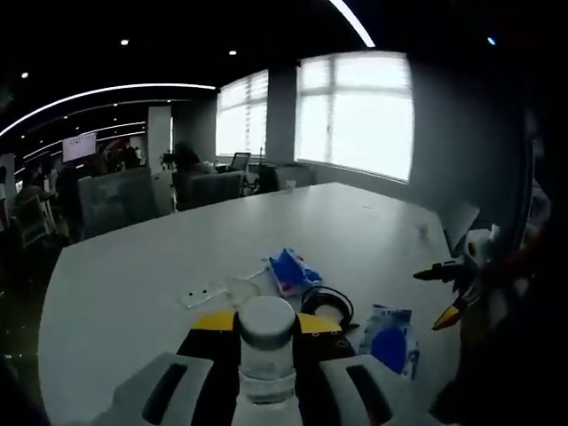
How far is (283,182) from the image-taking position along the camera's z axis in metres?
1.48

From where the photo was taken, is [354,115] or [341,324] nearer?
[341,324]

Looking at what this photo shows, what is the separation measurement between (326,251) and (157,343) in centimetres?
53.6

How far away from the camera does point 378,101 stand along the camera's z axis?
1.82 metres

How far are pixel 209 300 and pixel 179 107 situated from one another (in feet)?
24.49

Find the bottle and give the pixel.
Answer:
[266, 355]

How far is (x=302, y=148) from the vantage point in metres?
2.98

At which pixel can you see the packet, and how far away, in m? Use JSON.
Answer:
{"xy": [388, 337], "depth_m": 0.269}

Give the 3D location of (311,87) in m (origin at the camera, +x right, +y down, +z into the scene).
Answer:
(0.614, -2.331, 2.490)

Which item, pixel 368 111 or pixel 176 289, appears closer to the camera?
pixel 176 289

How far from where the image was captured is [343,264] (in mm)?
533

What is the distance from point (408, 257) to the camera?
21.93 inches

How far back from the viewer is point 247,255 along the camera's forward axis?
56.3cm

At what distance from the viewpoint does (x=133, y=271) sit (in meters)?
0.43

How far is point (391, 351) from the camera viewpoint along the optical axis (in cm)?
23.8

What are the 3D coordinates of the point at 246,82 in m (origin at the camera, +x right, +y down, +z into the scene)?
(-0.678, -3.470, 3.523)

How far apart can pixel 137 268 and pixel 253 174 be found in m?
3.25

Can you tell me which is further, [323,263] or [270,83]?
[270,83]

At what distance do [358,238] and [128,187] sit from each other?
1163 millimetres
